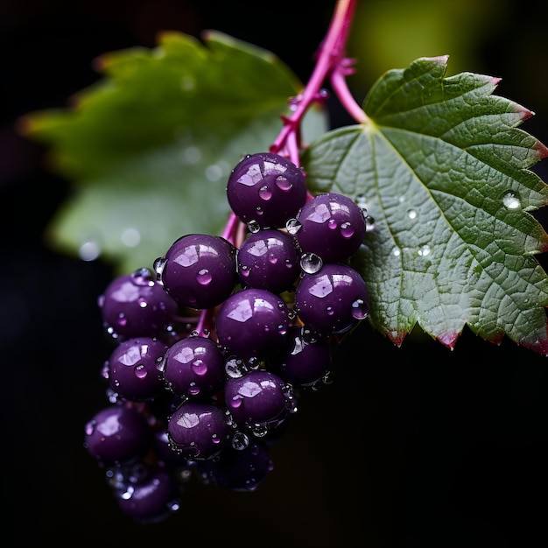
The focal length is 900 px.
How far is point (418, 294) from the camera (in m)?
0.171
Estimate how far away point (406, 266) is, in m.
0.171
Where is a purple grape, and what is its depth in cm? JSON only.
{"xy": [199, 270], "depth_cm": 15.3}
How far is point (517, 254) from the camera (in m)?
0.164
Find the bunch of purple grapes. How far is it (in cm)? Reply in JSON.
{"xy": [226, 339], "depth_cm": 15.1}
